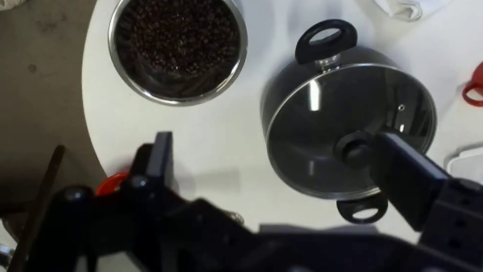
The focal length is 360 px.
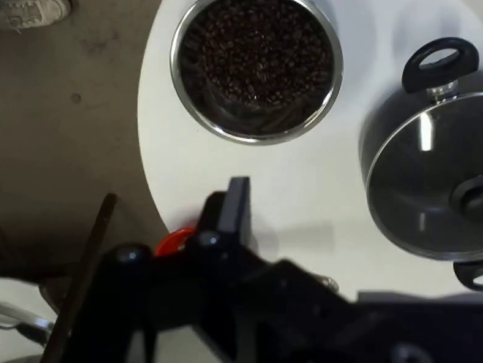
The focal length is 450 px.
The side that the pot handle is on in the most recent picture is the right.
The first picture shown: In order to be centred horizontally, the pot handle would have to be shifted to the left.
